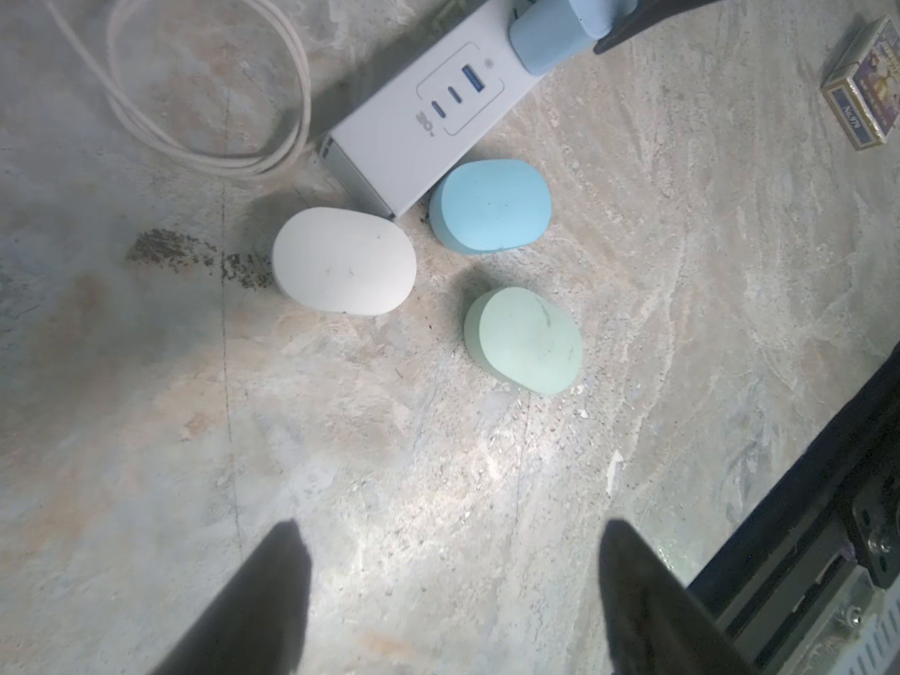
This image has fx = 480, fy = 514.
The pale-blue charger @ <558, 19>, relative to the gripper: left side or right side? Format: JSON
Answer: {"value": "right"}
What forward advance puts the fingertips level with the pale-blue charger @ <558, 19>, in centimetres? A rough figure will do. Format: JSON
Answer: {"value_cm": 16}
